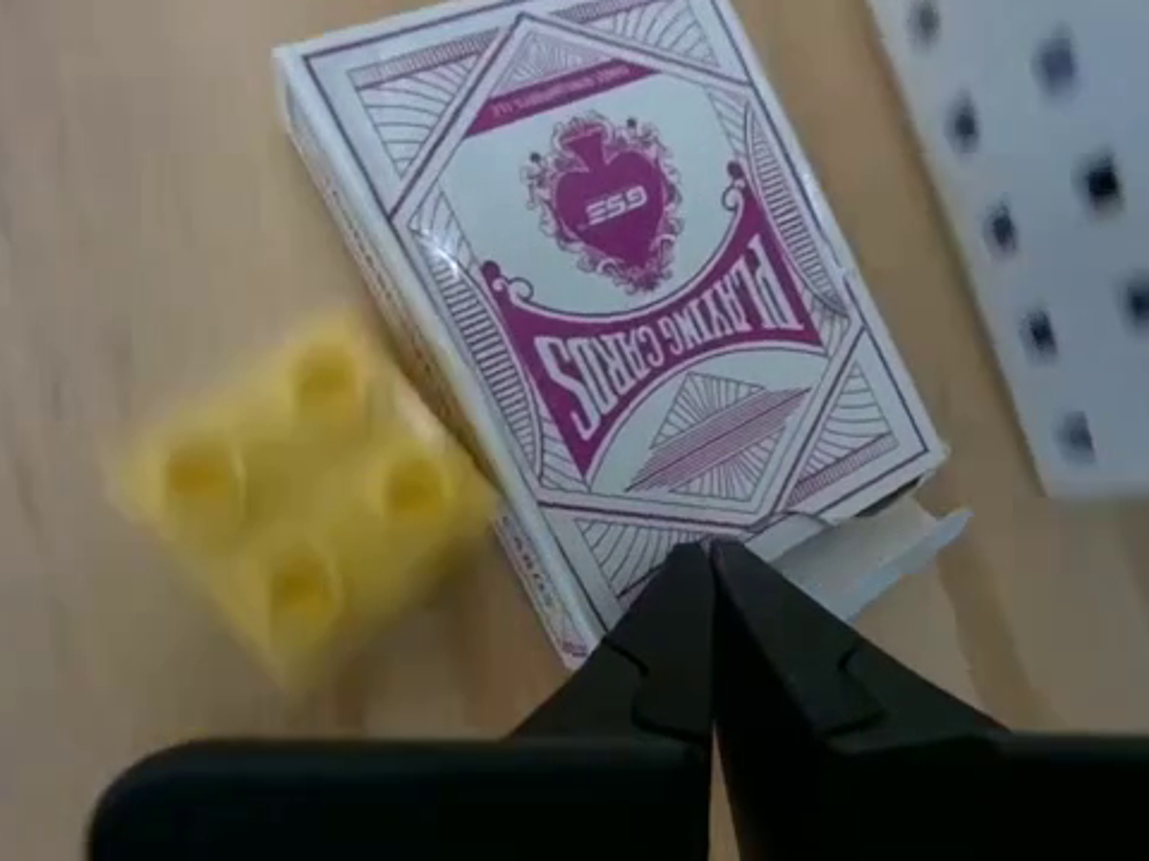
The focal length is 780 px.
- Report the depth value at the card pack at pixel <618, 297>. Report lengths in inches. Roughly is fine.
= 4
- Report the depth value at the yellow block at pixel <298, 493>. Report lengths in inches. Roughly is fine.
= 3
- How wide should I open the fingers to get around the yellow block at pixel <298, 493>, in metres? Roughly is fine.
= 0.03
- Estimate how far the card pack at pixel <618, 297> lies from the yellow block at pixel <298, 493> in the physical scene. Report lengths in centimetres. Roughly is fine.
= 5
